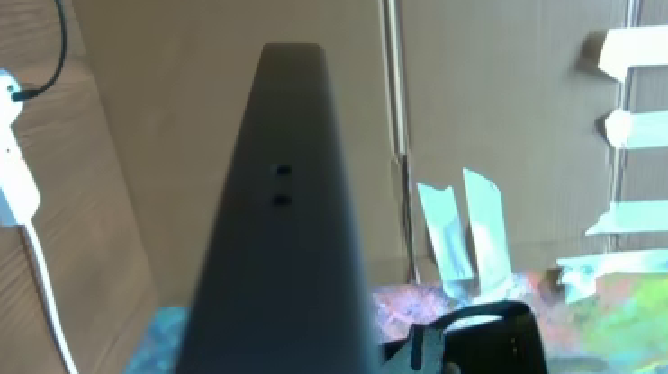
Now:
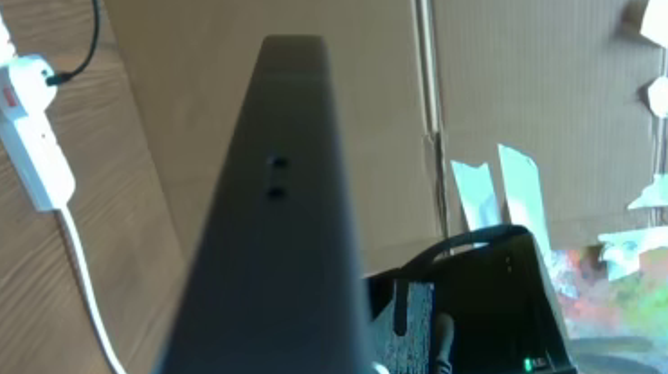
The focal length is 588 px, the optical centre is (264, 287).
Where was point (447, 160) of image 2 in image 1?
[413, 182]
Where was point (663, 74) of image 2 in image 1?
[619, 107]
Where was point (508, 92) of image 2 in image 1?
[473, 118]
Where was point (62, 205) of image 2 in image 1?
[26, 221]
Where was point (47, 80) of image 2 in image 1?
[13, 95]
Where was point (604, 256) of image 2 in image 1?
[562, 279]
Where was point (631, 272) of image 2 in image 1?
[587, 295]
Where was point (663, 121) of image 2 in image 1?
[619, 151]
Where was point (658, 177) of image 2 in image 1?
[613, 204]
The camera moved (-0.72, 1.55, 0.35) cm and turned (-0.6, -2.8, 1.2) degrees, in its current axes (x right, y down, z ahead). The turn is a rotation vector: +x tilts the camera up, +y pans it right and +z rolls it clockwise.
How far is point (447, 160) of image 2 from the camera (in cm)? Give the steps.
In image 1: (413, 182)
Lens distortion: small
Without the rotation = (413, 182) rotated by (0.6, 2.8, -1.2) degrees = (442, 171)
Shift in y = 171 − 160 = 11 px
Pixels from centre = 171 − 287 = -116 px
Depth = (focal length × move down − pixels from centre × move ahead) ÷ shift = (588 × 1.55 − (-116) × 0.35) ÷ 11 = (911.4 − (-40.6)) ÷ 11 = 952 ÷ 11 = 86.5 cm
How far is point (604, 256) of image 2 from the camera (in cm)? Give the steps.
In image 1: (562, 279)
Lens distortion: small
Without the rotation = (562, 279) rotated by (0.6, 2.8, -1.2) degrees = (599, 266)
Shift in y = 266 − 256 = 10 px
Pixels from centre = 266 − 287 = -21 px
Depth = (focal length × move down − pixels from centre × move ahead) ÷ shift = (588 × 1.55 − (-21) × 0.35) ÷ 10 = (911.4 − (-7.35)) ÷ 10 = 918.75 ÷ 10 = 91.9 cm
